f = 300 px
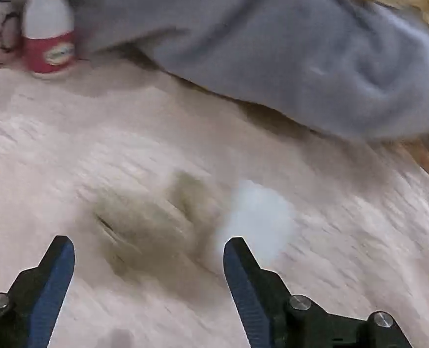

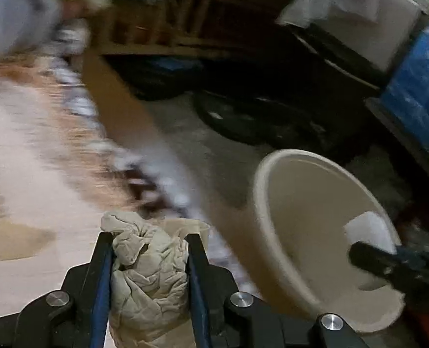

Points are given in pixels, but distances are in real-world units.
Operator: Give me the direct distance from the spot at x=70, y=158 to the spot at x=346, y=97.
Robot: 125.8 centimeters
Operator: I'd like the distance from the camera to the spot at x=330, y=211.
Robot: 47.7 centimeters
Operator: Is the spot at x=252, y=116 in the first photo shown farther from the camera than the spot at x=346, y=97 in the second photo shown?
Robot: No
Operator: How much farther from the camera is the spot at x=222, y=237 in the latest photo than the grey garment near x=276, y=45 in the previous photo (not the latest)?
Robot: 4.5 centimeters
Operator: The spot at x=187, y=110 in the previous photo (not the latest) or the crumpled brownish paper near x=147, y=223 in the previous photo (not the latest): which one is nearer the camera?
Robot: The crumpled brownish paper near x=147, y=223 in the previous photo (not the latest)
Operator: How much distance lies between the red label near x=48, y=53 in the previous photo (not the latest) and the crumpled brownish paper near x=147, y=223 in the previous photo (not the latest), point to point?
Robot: 19.7 centimeters
